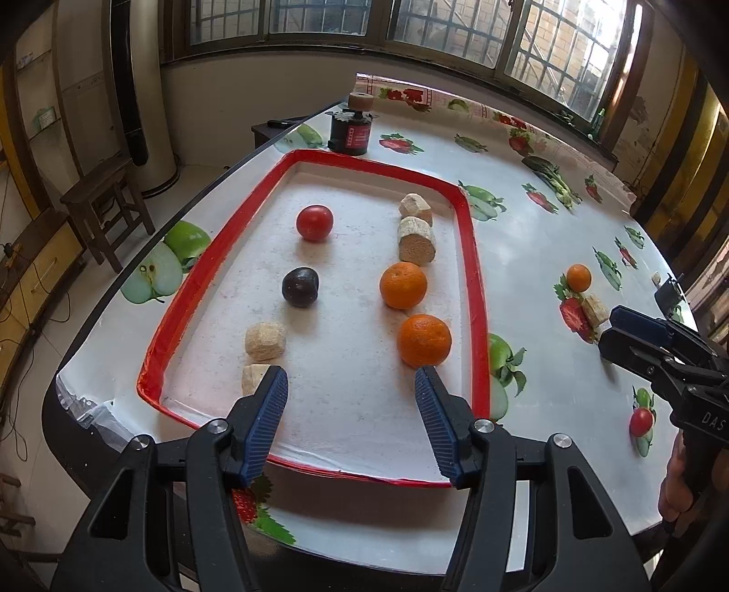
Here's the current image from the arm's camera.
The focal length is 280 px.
<question>closest to cam between point (211,418) and point (429,308)?</question>
<answer>Point (211,418).</answer>
<question>With point (424,405) as zero, what's the depth of point (129,176)?</question>
<answer>88 centimetres.</answer>
<question>Please report the distance between the lens and point (192,328).</question>
<answer>18 centimetres.</answer>
